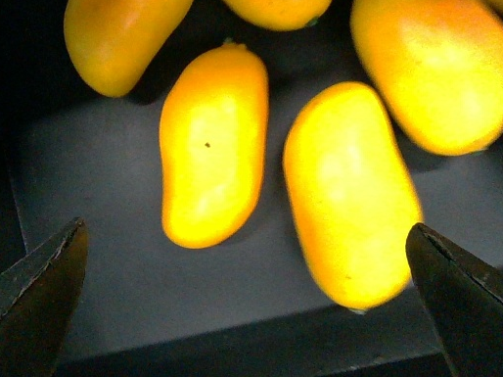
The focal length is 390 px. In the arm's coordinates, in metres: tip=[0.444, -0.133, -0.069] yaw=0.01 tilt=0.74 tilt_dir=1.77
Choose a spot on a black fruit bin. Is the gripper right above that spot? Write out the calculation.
Black fruit bin: at (15, 150)
Where the gripper would land: (265, 230)
Error right in the picture ≈ -0.170 m
Error up in the picture ≈ 0.051 m
Picture right, in the arm's axes = (cos(yaw), sin(yaw)) = (cos(0.01), sin(0.01)) = (1.000, 0.010)
Picture up, in the arm's axes = (-sin(yaw), cos(yaw)) = (-0.010, 1.000)
Move = error right × picture right + error up × picture up = -0.170 × (1.000, 0.010) + 0.051 × (-0.010, 1.000) = (-0.171, 0.049) m
New position = tip + move = (0.444, -0.133) + (-0.171, 0.049) = (0.273, -0.084) m
Distance to move = √((-0.171)² + 0.049²) = 0.178 m
Lined up (within 0.02 m)? 0.178 ≥ 0.02, so no
